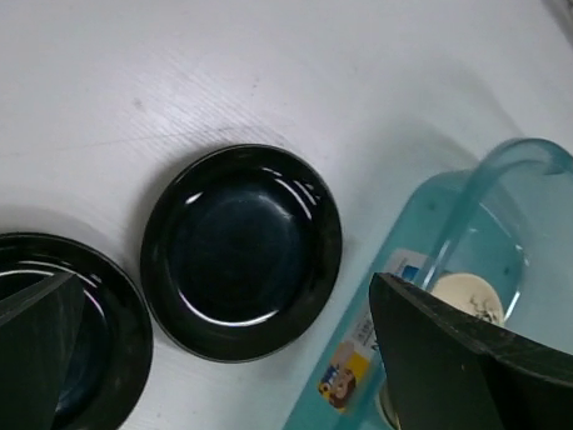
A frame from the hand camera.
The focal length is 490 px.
Measured sideways from the fingers, the position of the glossy black plate seen at (x=243, y=241) is 7 mm to the right.
In this image, the plastic bin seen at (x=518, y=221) sits on the gripper's right.
The remaining forward travel before the fingers are even with the plastic bin is 207 mm.
Looking down the gripper's axis, the fingertips are behind the glossy black plate seen at (x=243, y=241) by 121 mm.
